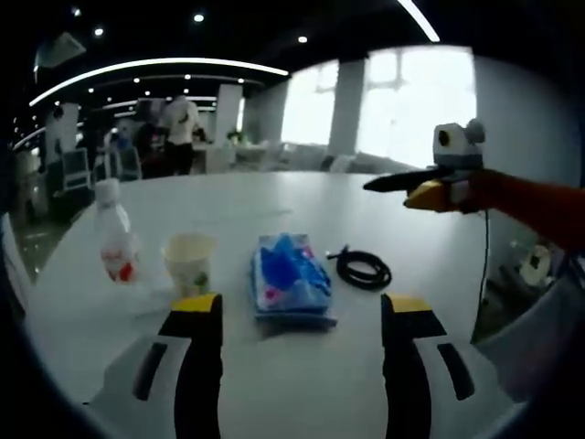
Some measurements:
How far back from the lens is the spot at pixel column 347, row 355 (centimetres)? Round it. Spell it out. -> eighteen centimetres
between the blue plastic packet at column 288, row 277 and the paper cup at column 188, row 262 which is further from camera -> the blue plastic packet
What's the distance from my viewpoint to the white desk at column 274, row 365 (centimetres)? Round it. Spell it out. -> sixteen centimetres
When you look at this picture and think about how far things are from the camera, which would you say is nearer, the spot at pixel column 364, row 60 or the spot at pixel column 229, row 203? -> the spot at pixel column 229, row 203
Compare the spot at pixel column 227, row 78 with the spot at pixel column 370, row 91: which one is closer to the camera? -> the spot at pixel column 370, row 91
Kindly provide the distance between the blue plastic packet at column 288, row 277 and the paper cup at column 188, row 262. Answer in centimetres. Round it. Spell it out. -> thirteen centimetres
Is the spot at pixel column 287, row 97 more distant from the camera than 700 centimetres? -> no
What distance is the spot at pixel column 349, row 337 from the camera at (centimetres)? Round it. Spell it out. -> twenty-one centimetres
